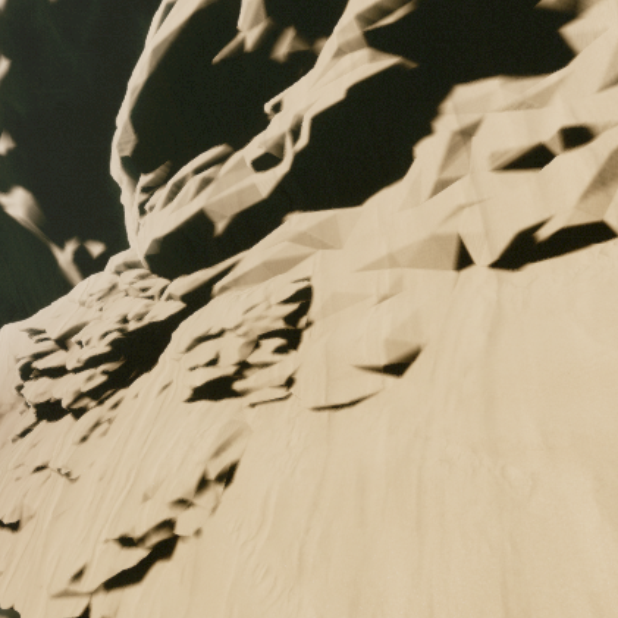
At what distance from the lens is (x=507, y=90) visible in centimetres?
1140

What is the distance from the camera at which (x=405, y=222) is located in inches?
487

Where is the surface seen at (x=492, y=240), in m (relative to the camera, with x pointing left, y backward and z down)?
(-3.96, -10.80, -1.51)

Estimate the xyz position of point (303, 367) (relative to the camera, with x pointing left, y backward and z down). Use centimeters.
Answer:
(21, -1225, 153)

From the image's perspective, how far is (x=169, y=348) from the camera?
618 inches

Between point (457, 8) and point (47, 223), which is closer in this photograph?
point (457, 8)

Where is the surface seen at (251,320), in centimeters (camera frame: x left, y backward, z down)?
(171, -1351, 34)

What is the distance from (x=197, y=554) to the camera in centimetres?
981

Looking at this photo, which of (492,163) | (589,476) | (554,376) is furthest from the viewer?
(492,163)

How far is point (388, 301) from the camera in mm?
11934

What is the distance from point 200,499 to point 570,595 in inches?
292

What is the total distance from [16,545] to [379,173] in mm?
15842

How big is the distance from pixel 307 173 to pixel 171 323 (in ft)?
24.4

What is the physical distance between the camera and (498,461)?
294 inches

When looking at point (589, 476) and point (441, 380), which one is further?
point (441, 380)

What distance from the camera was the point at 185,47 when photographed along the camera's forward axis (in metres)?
16.2

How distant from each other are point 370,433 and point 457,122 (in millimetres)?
7837

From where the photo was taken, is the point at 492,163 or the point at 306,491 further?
the point at 492,163

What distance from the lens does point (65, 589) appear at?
10904 mm

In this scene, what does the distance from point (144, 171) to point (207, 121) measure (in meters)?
3.71

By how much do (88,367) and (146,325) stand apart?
264 cm

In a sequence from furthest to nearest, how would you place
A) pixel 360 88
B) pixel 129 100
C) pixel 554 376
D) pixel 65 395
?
pixel 129 100 > pixel 65 395 > pixel 360 88 > pixel 554 376

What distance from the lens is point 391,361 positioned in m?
10.5
